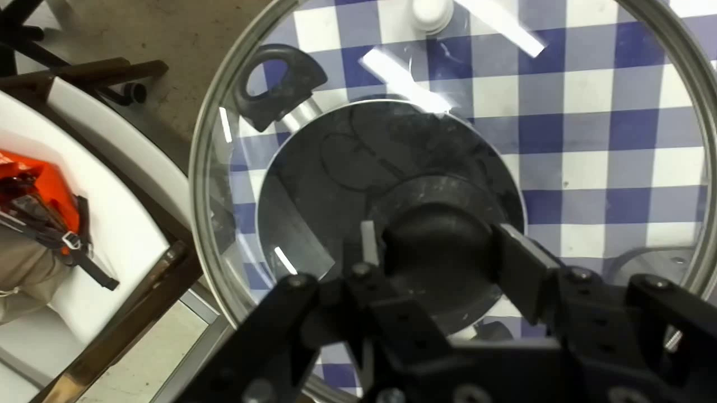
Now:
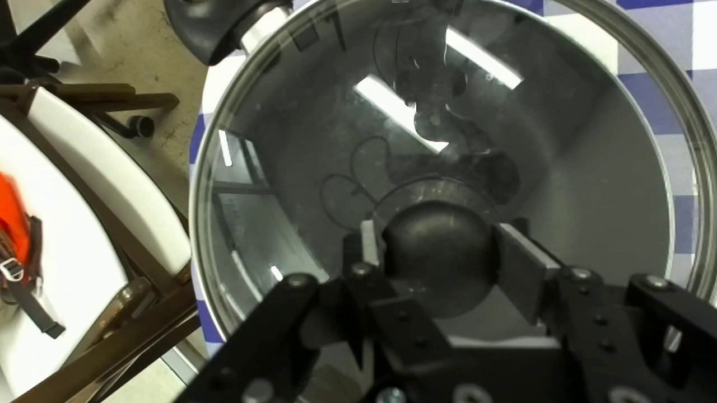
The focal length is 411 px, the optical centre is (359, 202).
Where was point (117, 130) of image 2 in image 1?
[115, 100]
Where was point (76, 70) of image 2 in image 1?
[60, 37]
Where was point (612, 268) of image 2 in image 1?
hidden
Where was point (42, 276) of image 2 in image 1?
[92, 243]
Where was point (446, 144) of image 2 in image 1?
hidden
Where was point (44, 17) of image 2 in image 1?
out of view
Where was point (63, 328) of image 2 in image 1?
[117, 282]
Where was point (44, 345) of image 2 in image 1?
[104, 296]
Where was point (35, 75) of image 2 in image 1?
[24, 47]
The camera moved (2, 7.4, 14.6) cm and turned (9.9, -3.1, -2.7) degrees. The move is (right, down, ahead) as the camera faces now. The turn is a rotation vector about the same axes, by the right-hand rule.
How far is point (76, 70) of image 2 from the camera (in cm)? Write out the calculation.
Same point in image 1: (60, 37)
Lens distortion: small
Without the rotation = (60, 37) rotated by (-9.9, 3.1, 2.7) degrees = (113, 107)
Parallax in x = 113 - 76 = 37 px
Pixels from centre = 113 - 359 = -246 px
Depth = (focal length · move right - pixels from centre · move ahead) / parallax = (411 · 2 - (-246) · 14.6) / 37 = (822 - (-3591.6)) / 37 = 4413.6 / 37 = 119.3 cm
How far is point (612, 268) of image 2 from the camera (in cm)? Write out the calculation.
Same point in image 1: hidden, so can't triangulate
Depth ≈ 19.4 cm
